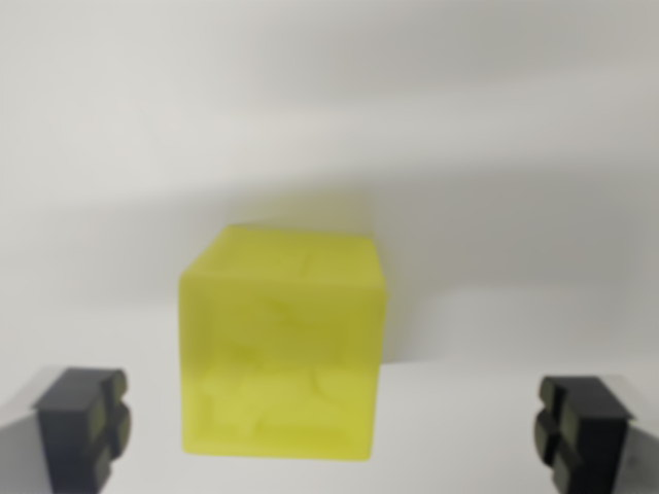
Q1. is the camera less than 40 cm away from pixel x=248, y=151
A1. yep

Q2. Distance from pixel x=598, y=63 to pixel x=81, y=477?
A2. 17.9 cm

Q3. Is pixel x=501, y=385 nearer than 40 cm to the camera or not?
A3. yep

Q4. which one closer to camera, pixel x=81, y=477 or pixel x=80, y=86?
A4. pixel x=81, y=477

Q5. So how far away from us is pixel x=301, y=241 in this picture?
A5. 17.5 cm

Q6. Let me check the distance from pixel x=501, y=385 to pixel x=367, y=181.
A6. 9.5 cm

